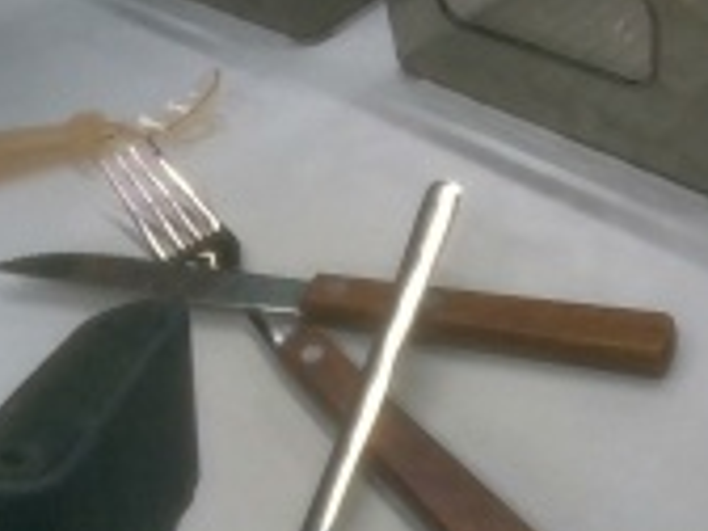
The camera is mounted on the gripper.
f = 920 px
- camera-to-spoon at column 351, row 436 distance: 21.3 cm
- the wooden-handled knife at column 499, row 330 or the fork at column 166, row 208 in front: the wooden-handled knife
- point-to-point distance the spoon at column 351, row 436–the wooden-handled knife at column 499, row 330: 4.8 cm
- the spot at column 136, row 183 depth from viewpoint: 32.6 cm
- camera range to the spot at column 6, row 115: 37.9 cm
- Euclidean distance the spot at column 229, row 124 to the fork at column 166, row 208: 4.8 cm
